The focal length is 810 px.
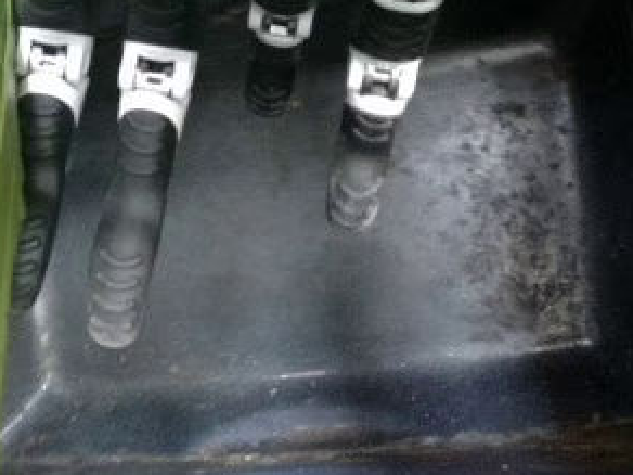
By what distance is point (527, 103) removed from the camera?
0.323 metres

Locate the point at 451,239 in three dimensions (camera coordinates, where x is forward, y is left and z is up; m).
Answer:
(0.330, -0.056, -0.001)

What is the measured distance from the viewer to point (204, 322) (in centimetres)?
35.1

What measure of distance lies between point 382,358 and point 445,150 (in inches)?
3.55

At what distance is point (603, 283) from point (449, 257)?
6.3cm

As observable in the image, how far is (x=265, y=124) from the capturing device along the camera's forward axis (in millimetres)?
340

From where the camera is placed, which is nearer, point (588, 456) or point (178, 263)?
point (588, 456)

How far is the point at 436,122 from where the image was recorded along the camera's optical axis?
13.01 inches

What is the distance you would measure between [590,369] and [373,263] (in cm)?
9.8

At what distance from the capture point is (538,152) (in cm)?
32.3

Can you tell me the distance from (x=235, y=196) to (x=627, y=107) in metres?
0.165

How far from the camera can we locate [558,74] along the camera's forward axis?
0.320 meters

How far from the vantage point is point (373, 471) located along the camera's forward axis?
0.293m

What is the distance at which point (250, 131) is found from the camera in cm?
34.1

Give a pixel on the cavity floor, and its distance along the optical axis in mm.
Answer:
(512, 319), 327 mm

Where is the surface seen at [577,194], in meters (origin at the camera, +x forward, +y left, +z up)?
(0.319, -0.106, 0.016)
